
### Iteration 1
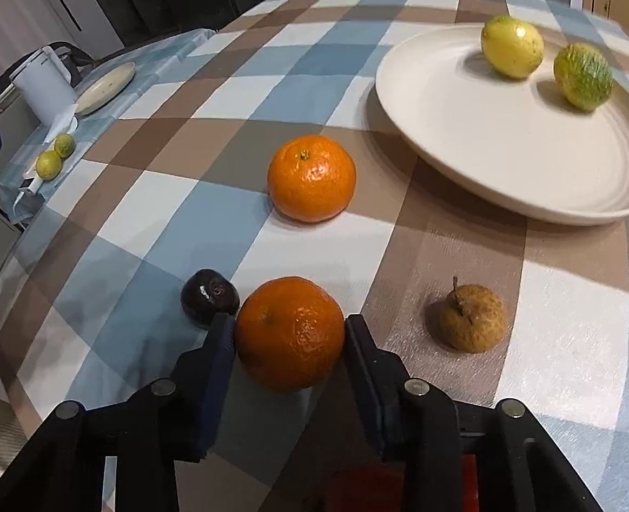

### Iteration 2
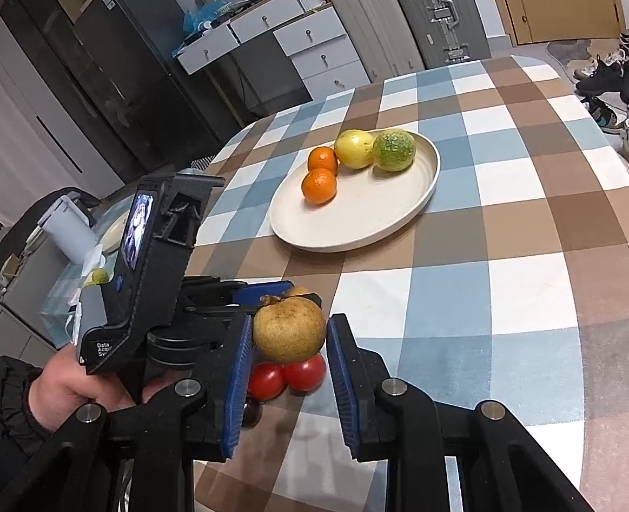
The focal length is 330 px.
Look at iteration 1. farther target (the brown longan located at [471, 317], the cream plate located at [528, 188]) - The cream plate
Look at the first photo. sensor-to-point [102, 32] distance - 2278 mm
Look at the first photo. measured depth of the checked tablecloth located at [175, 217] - 203 mm
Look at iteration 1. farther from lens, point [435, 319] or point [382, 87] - Point [382, 87]
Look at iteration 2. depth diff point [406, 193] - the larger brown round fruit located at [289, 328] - 228 mm
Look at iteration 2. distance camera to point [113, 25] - 1582 mm
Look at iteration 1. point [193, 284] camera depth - 143 mm
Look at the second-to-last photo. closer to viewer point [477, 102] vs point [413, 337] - Point [413, 337]
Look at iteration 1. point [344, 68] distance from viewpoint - 253 mm
